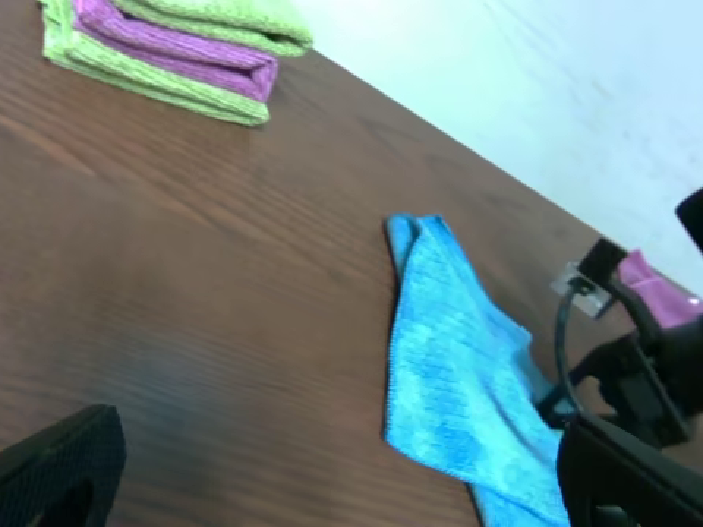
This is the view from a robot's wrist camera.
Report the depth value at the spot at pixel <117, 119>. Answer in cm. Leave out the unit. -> 30.9
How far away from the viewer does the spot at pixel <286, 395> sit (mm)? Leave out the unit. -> 262
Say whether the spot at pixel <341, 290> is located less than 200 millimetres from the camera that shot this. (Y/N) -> N.
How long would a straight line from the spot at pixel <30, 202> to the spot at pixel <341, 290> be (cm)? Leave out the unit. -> 19.5
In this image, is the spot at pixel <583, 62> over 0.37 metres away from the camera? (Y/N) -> Y.
